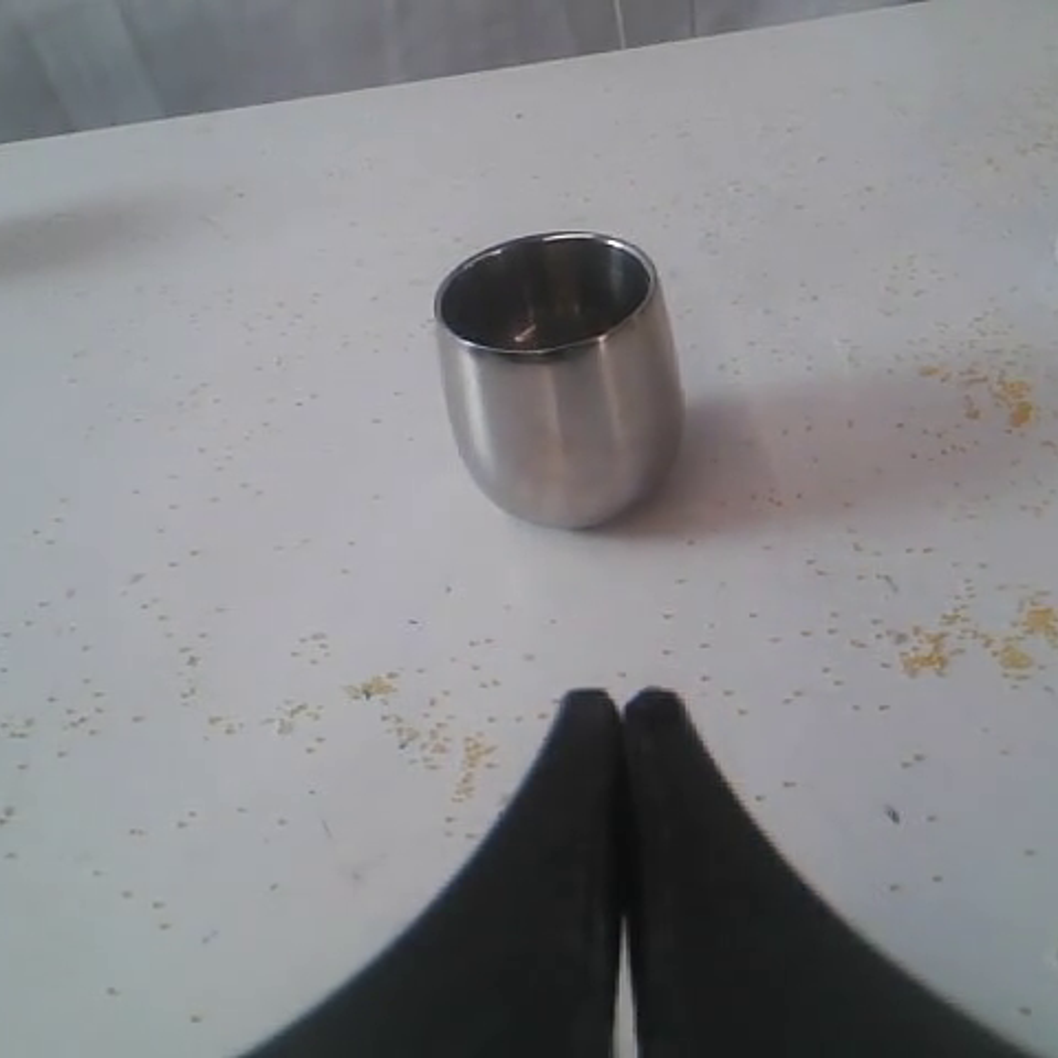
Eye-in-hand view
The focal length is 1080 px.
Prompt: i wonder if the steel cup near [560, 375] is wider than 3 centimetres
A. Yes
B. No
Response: A

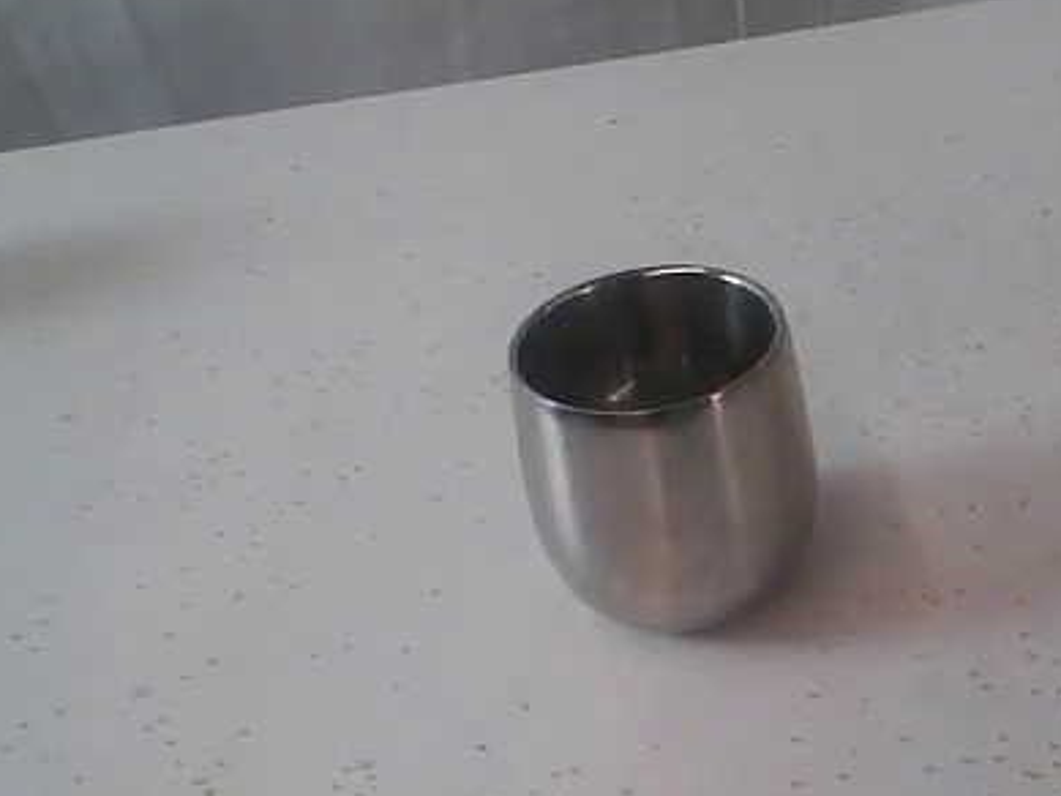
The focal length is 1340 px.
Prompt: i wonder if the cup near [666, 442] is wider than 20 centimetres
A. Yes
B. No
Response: B

